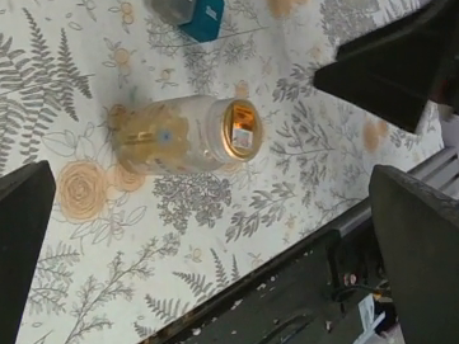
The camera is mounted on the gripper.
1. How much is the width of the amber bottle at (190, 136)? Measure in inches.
Side to side, the width of the amber bottle at (190, 136) is about 1.8 in.
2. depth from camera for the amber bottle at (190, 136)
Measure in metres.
The amber bottle at (190, 136) sits 0.331 m from the camera.
